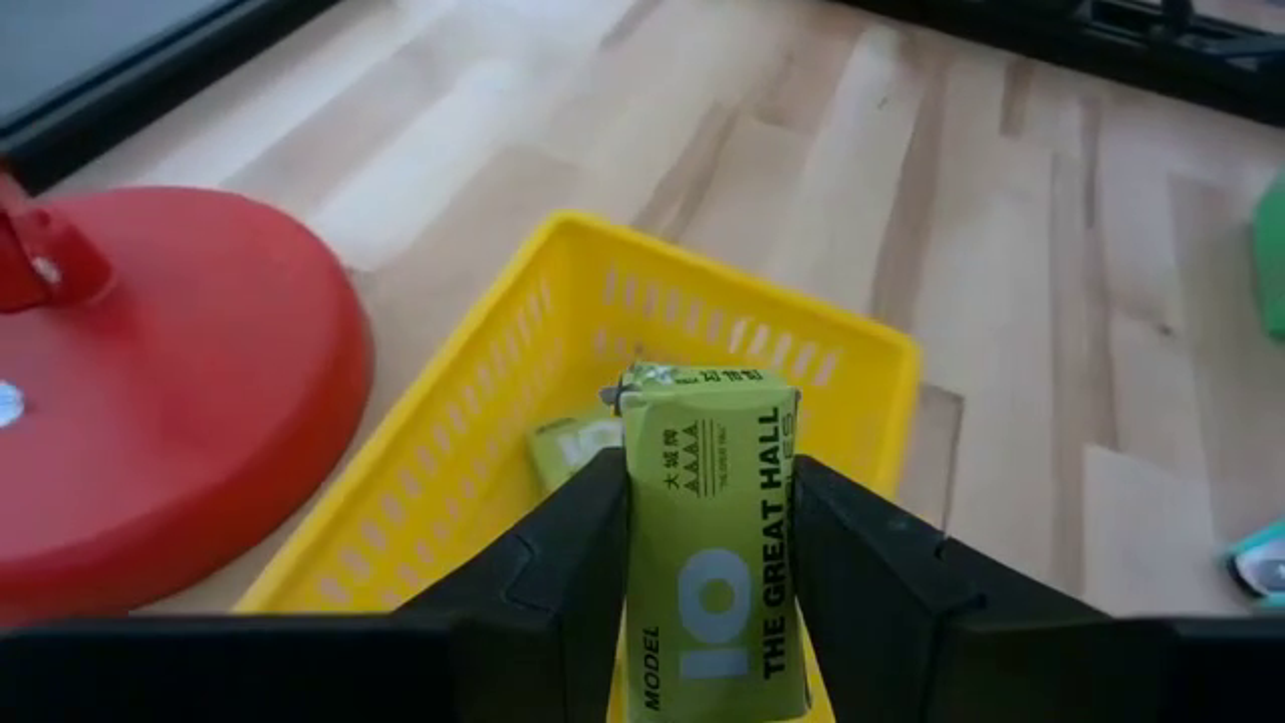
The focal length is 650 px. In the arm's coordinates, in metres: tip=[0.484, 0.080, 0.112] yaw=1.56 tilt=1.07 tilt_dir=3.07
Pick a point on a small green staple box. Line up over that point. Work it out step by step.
Small green staple box: pixel (709, 527)
Going straight down, the gripper lands at: (708, 481)
Gap right in the picture: about -0.002 m
Gap up in the picture: about -0.012 m
Picture right, in the arm's axes = (cos(yaw), sin(yaw)) = (cos(1.56), sin(1.56)) = (0.011, 1.000)
Picture up, in the arm's axes = (-sin(yaw), cos(yaw)) = (-1.000, 0.011)
Move = gap right * picture right + gap up * picture up = -0.002 * (0.011, 1.000) + (-0.012) * (-1.000, 0.011) = (0.012, -0.002) m
Target = tip + move = (0.484, 0.080) + (0.012, -0.002) = (0.496, 0.078) m
Distance to move = sqrt(0.012^2 + (-0.002)^2) = 0.012 m
Lined up already (within 0.02 m)? 0.012 < 0.02, so yes
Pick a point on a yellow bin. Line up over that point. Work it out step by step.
Yellow bin: pixel (502, 382)
Going straight down, the gripper lands at: (708, 481)
Gap right in the picture: about -0.048 m
Gap up in the picture: about 0.066 m
Picture right, in the arm's axes = (cos(yaw), sin(yaw)) = (cos(1.56), sin(1.56)) = (0.011, 1.000)
Picture up, in the arm's axes = (-sin(yaw), cos(yaw)) = (-1.000, 0.011)
Move = gap right * picture right + gap up * picture up = -0.048 * (0.011, 1.000) + 0.066 * (-1.000, 0.011) = (-0.067, -0.047) m
Target = tip + move = (0.484, 0.080) + (-0.067, -0.047) = (0.417, 0.033) m
Distance to move = sqrt((-0.067)^2 + (-0.047)^2) = 0.082 m
Lined up already (within 0.02 m)? 0.082 >= 0.02, so no
